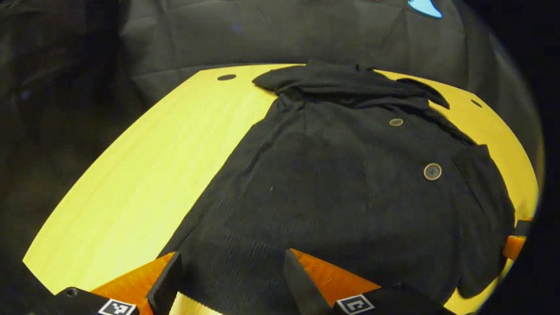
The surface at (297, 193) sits 0.185 metres from the camera.
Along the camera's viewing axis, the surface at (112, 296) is 0.051 metres out.
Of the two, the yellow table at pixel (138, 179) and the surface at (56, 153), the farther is the surface at (56, 153).
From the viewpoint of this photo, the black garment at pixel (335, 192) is 0.185 metres away.
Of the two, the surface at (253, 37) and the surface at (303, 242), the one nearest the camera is the surface at (303, 242).
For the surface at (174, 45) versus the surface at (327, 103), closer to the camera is the surface at (327, 103).
